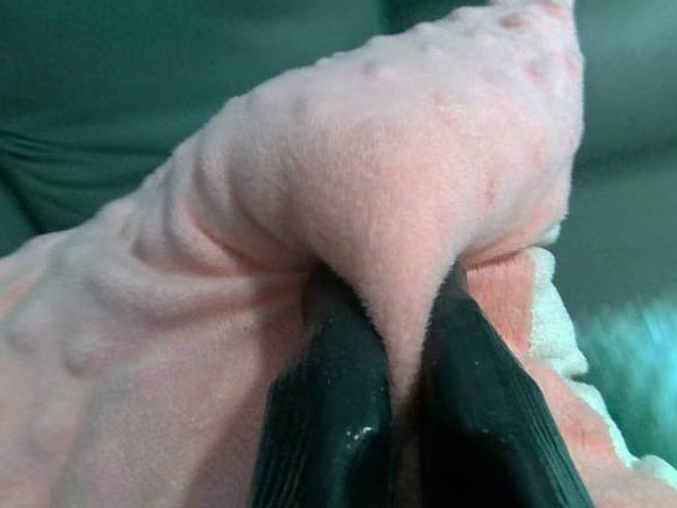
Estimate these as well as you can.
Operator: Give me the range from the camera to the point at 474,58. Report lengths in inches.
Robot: about 4.5 in
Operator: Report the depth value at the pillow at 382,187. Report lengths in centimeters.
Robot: about 7.2 cm
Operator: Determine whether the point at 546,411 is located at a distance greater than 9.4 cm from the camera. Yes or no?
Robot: no
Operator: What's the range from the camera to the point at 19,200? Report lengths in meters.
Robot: about 0.645 m
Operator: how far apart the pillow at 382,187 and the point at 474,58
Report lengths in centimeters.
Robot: about 6.3 cm
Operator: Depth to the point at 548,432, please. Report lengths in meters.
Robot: about 0.061 m
